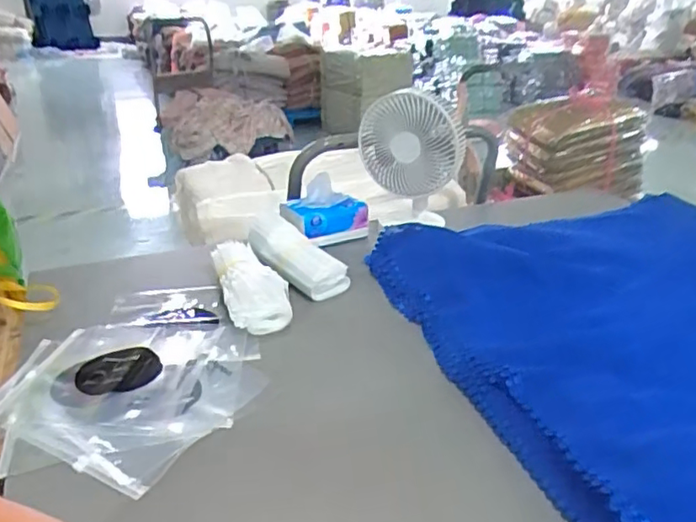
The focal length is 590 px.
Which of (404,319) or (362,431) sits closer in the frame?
(362,431)

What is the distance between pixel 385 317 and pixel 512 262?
0.218 meters

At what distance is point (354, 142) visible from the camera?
1132mm

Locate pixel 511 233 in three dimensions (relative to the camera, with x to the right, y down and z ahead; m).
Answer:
(0.271, -0.045, 0.980)

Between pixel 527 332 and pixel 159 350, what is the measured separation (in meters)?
0.455

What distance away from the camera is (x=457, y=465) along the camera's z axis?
65.2 centimetres

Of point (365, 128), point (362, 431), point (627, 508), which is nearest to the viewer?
point (627, 508)

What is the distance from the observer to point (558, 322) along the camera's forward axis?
29.88 inches

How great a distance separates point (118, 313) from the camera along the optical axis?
2.764ft

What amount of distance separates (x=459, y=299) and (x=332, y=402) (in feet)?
0.874

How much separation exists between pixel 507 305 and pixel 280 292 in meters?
0.302

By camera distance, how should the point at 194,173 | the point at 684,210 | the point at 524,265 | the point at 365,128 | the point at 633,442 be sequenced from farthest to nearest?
the point at 194,173, the point at 684,210, the point at 365,128, the point at 524,265, the point at 633,442

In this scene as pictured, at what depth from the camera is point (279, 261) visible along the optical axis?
95.2 cm

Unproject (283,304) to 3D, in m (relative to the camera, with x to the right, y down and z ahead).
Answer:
(-0.085, 0.057, 0.788)

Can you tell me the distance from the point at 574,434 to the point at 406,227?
19.38 inches

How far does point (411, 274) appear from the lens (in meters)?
0.908

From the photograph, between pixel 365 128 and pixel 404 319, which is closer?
pixel 404 319

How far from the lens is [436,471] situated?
2.117ft

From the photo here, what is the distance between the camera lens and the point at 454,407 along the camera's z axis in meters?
0.672

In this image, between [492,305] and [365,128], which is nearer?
[492,305]

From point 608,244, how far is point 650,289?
0.137 meters

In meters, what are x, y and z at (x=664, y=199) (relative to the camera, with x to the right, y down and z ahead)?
(0.648, -0.127, 1.198)

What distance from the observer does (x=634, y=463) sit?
51.9 cm
